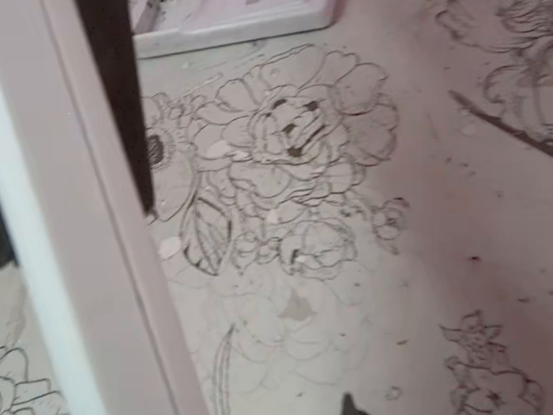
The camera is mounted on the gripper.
Which is farther away in this picture, the spot at (506, 243) or the spot at (103, 73)?
The spot at (506, 243).
